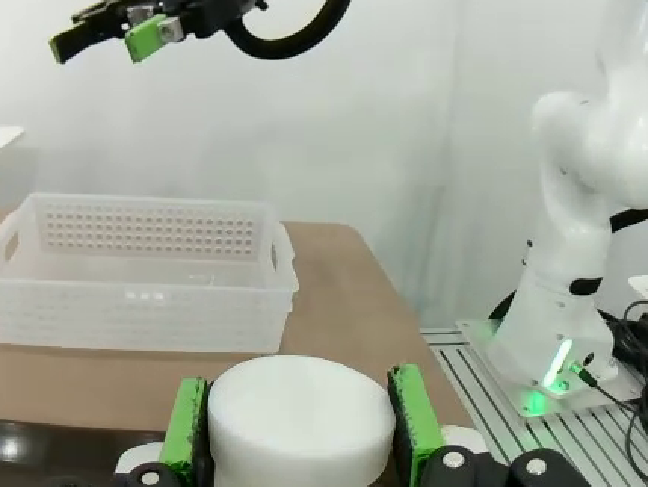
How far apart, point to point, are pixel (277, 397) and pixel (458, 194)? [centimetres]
145cm
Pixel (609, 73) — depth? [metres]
0.56m
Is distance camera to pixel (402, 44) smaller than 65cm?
no
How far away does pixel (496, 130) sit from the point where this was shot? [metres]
1.46m
